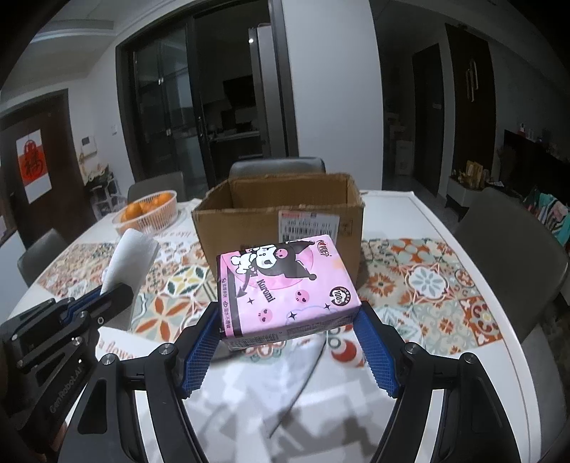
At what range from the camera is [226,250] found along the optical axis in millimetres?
309

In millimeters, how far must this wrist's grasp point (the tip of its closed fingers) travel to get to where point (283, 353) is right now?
164

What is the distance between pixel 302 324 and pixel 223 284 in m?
0.045

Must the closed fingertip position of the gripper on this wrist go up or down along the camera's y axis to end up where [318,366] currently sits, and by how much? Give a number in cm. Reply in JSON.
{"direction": "down", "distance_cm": 11.1}

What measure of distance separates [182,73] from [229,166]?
2.211 meters

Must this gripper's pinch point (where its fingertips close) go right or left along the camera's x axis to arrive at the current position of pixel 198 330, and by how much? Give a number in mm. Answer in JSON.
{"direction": "left", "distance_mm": 39}

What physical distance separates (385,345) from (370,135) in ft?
4.919

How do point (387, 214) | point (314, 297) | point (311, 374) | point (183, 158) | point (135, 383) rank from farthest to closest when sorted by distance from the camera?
point (183, 158), point (387, 214), point (311, 374), point (314, 297), point (135, 383)

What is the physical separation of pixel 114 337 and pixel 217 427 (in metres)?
0.253

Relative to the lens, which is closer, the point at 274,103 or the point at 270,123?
the point at 274,103

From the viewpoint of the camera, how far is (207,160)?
5.251ft

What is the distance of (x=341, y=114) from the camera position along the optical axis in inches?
47.65

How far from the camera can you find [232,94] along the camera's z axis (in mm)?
2921

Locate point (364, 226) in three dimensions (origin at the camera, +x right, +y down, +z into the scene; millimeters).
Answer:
(181, -44, 496)

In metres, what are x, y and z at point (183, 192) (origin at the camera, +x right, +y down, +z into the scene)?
(-0.431, -0.220, 0.816)

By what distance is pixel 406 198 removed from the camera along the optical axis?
2.025ft

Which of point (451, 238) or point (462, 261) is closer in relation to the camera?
point (462, 261)

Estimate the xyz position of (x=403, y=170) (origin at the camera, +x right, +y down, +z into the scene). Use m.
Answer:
(1.877, -1.218, 3.069)

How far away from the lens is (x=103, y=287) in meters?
0.113

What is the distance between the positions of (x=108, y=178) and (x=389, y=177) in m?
3.719

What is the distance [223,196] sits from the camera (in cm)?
38.9

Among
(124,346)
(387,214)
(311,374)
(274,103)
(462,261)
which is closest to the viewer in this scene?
(311,374)

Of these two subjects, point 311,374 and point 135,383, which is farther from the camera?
point 311,374

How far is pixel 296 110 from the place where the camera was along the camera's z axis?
124.0cm

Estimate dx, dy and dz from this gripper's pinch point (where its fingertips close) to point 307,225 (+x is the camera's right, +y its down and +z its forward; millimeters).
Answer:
(23, -60, 139)

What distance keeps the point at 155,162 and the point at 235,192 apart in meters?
1.835

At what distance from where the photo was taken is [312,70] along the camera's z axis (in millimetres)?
1066
